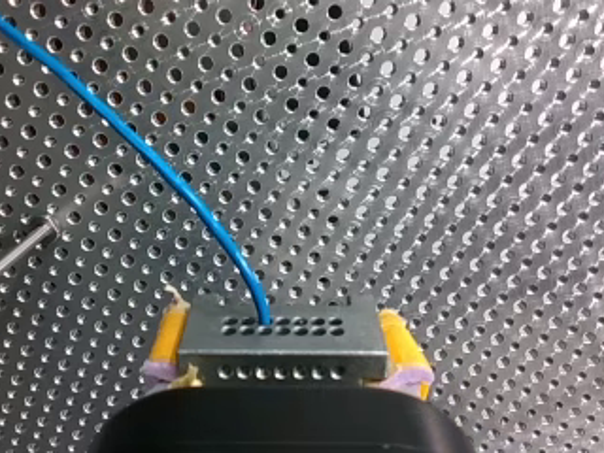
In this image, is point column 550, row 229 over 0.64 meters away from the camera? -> no
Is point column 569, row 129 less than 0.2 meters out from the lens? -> no
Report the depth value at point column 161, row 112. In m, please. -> 0.344
